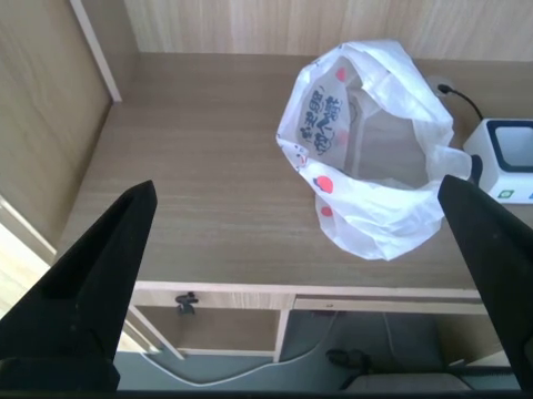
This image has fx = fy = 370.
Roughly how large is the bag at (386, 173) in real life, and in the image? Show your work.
Actual size: about 27.8 cm
Edges: (326, 53), (422, 243)
Size in pixels = sqrt((422 - 326)^2 + (243 - 53)^2) = 213 px
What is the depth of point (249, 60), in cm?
70.6
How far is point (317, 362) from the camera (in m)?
1.053
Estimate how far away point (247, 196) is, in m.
0.528
